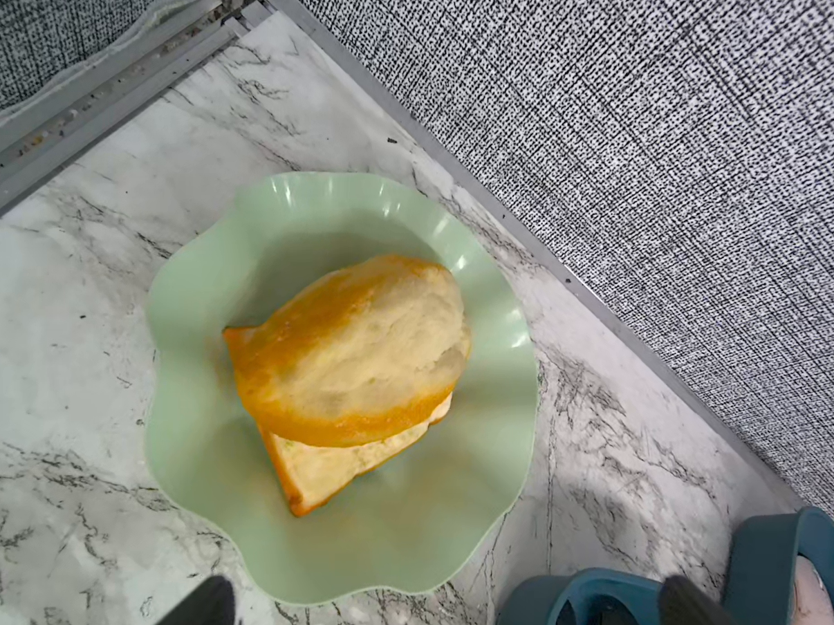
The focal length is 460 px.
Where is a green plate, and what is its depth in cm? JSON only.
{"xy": [393, 536], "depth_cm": 26.3}
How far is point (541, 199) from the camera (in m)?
0.43
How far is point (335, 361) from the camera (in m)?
0.22
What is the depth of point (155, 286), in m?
0.21
